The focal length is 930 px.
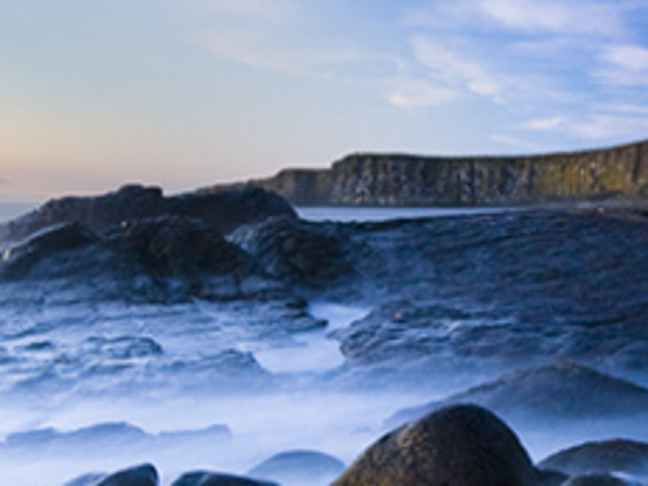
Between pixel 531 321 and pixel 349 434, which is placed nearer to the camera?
pixel 349 434

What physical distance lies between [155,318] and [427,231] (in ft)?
18.2

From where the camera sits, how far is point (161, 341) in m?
8.20

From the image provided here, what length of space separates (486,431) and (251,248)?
30.7 ft

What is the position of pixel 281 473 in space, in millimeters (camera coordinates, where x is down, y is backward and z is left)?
(1050, -4355, 171)

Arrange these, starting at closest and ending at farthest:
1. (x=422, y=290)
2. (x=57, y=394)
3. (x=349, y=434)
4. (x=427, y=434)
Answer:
1. (x=427, y=434)
2. (x=349, y=434)
3. (x=57, y=394)
4. (x=422, y=290)

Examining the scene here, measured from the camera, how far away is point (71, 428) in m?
5.73

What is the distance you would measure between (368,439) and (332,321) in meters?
3.88

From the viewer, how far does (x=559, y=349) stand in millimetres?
6721

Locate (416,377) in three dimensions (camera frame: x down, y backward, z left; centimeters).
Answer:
(91, -629, -64)

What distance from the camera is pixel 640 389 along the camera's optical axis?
504cm

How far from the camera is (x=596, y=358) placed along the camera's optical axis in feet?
21.0

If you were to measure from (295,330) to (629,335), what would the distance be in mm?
3030

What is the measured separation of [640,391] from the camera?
501 centimetres

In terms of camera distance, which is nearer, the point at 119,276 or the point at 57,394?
the point at 57,394

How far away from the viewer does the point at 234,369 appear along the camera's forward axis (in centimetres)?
685

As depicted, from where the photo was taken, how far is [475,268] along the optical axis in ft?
36.2

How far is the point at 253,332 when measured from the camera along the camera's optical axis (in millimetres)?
8542

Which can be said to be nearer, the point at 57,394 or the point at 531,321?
the point at 57,394

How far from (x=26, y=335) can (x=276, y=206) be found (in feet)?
29.2

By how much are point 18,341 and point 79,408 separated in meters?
2.20

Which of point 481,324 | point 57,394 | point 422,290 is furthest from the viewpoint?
point 422,290

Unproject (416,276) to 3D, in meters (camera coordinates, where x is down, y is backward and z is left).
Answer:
(0.40, -11.05, -1.13)
